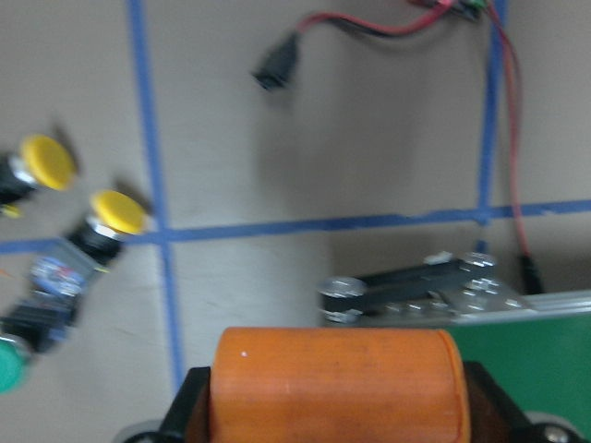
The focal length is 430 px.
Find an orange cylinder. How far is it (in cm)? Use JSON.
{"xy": [286, 385], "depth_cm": 12.9}
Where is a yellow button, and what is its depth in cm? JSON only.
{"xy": [48, 161], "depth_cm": 29.5}
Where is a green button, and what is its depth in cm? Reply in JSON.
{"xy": [13, 365], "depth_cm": 27.9}
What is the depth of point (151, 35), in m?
0.286
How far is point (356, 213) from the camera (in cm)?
32.3
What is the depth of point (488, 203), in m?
0.326
